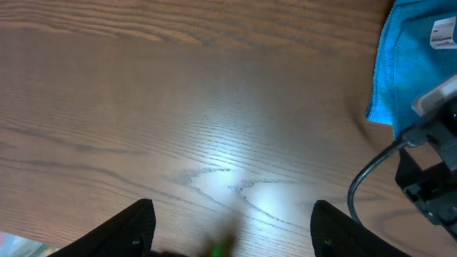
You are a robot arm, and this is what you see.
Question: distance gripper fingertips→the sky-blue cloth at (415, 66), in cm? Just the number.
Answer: 28.9

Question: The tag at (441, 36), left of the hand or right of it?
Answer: right

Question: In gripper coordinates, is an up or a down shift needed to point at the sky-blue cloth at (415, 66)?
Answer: up

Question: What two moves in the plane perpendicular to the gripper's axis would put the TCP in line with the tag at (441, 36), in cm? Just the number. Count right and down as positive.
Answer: [22.9, -5.3]

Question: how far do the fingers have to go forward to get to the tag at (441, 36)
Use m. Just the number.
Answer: 0.198

